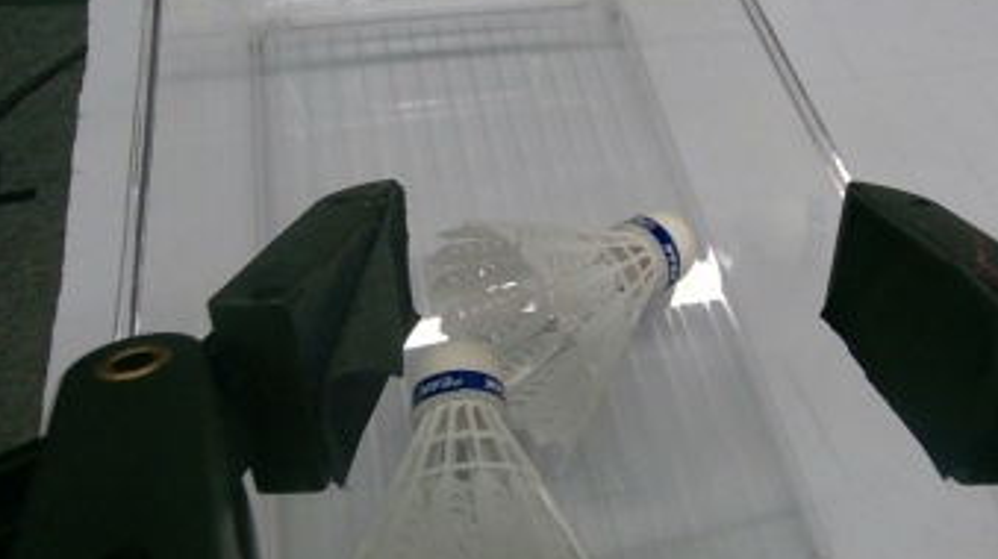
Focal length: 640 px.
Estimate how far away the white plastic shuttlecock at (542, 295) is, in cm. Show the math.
Physical size ~ 5.9 cm
Opposite edges: (443, 232), (622, 346)
Size in the image = sqrt((622 - 443)**2 + (346 - 232)**2) = 212 px
Distance = focal length * physical size / size in the image = 640 * 5.9 / 212 = 17.8 cm
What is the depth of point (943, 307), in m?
0.082
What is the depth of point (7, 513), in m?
0.060
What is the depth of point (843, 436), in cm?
20.7
